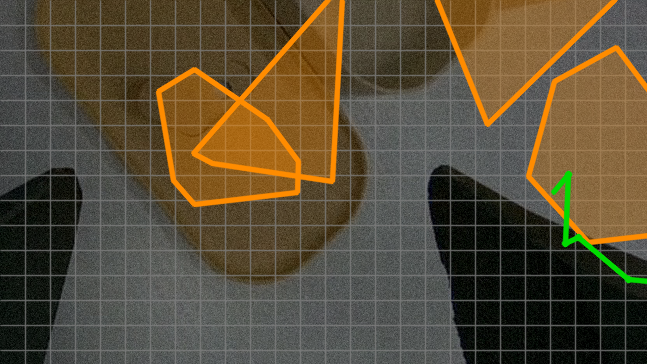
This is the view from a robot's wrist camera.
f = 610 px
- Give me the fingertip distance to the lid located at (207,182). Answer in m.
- 0.150 metres.
